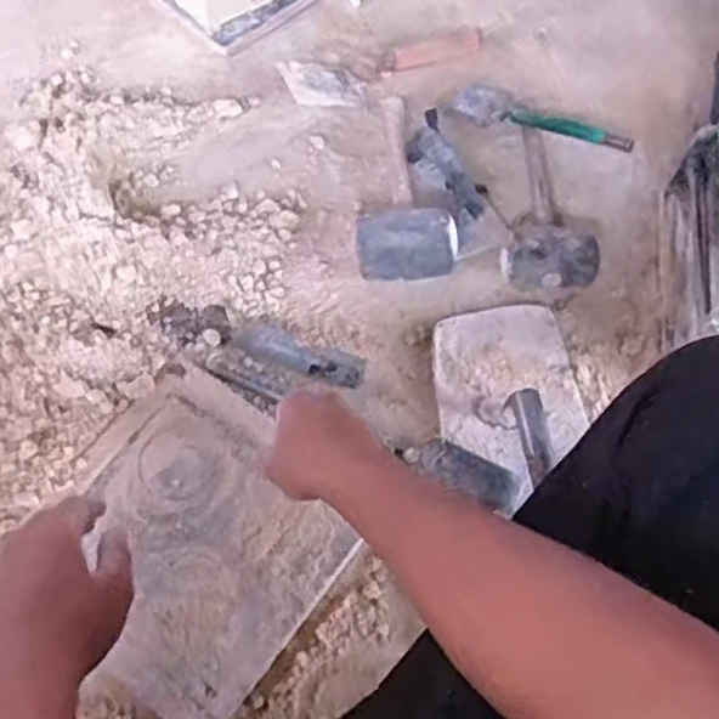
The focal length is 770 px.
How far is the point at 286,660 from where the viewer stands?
61.3cm

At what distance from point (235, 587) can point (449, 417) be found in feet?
0.797

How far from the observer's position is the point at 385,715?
46.4 cm

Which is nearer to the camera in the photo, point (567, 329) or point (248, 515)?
point (248, 515)

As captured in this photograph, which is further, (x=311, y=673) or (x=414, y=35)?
(x=414, y=35)

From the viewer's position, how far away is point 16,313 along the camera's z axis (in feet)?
2.473

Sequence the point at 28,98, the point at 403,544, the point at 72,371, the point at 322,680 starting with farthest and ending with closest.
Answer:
1. the point at 28,98
2. the point at 72,371
3. the point at 322,680
4. the point at 403,544

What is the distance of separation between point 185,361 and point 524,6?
2.156 feet

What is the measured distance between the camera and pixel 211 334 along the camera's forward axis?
0.744 metres

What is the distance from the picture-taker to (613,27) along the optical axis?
969 millimetres

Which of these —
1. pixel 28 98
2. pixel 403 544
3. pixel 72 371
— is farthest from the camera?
pixel 28 98

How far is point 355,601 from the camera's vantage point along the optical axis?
0.637 m

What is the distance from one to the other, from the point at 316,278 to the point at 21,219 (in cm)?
30.5

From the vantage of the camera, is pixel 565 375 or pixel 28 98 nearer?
pixel 565 375

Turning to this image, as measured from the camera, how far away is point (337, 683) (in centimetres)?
61.3

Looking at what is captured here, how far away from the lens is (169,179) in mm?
863

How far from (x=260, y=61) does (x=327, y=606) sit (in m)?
0.655

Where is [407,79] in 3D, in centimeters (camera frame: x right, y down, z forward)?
(5.9, -34.6, 95.4)

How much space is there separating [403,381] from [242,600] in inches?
9.74

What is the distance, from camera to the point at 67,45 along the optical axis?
953 mm

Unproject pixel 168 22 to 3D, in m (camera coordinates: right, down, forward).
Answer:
(-0.240, -0.423, 0.969)

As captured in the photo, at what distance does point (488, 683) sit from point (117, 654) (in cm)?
38.0

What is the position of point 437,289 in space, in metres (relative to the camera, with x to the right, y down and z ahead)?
(0.081, -0.072, 0.795)
